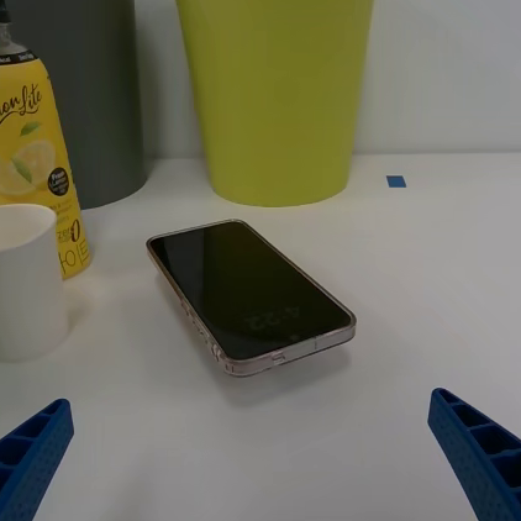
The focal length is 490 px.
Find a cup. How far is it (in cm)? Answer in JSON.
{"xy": [9, 275], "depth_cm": 26.8}
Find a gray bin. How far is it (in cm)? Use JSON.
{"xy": [85, 26], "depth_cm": 43.7}
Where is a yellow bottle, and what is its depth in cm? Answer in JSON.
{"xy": [6, 106], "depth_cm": 31.8}
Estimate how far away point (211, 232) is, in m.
0.367
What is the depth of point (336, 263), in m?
0.395
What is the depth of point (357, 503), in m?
0.213
